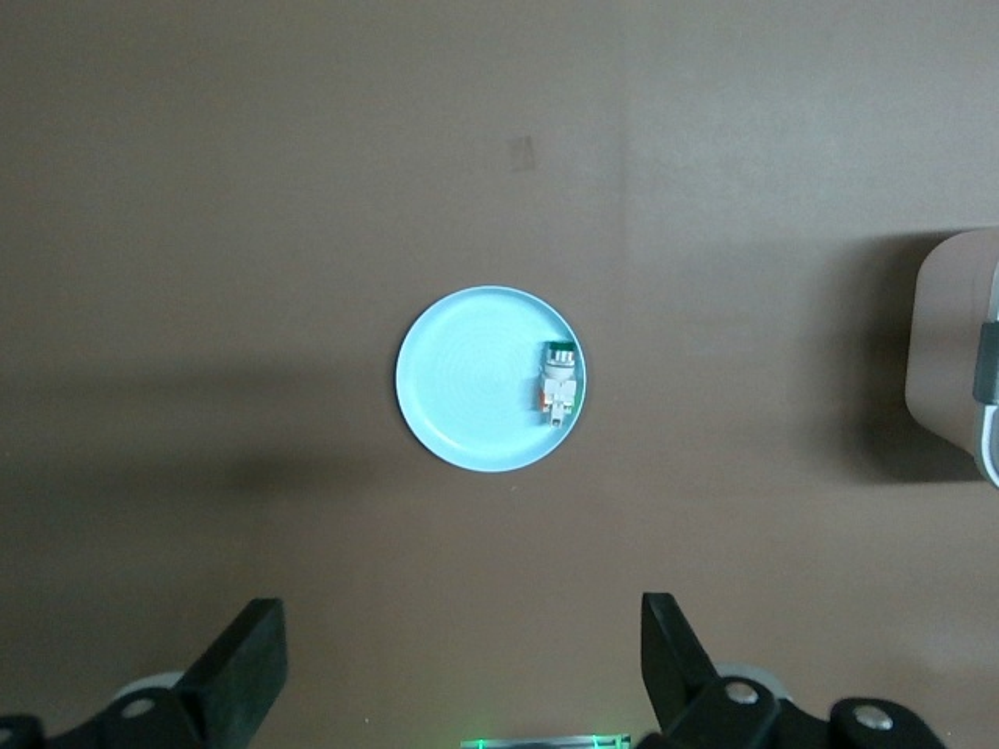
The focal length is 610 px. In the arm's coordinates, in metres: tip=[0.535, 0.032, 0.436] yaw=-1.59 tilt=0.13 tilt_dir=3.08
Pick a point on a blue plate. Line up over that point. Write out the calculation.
Blue plate: at (470, 358)
Going straight down, the gripper lands at: (496, 346)
Error right in the picture ≈ -0.026 m
Error up in the picture ≈ -0.011 m
Picture right, in the arm's axes = (cos(yaw), sin(yaw)) = (cos(-1.59), sin(-1.59)) = (-0.019, -1.000)
Picture up, in the arm's axes = (-sin(yaw), cos(yaw)) = (1.000, -0.019)
Move = error right × picture right + error up × picture up = -0.026 × (-0.019, -1.000) + (-0.011) × (1.000, -0.019) = (-0.011, 0.026) m
Goal = tip + move = (0.535, 0.032) + (-0.011, 0.026) = (0.524, 0.058) m
Length of the move = √((-0.011)² + 0.026²) = 0.028 m
Already lined up (within 0.02 m)? 0.028 ≥ 0.02, so no
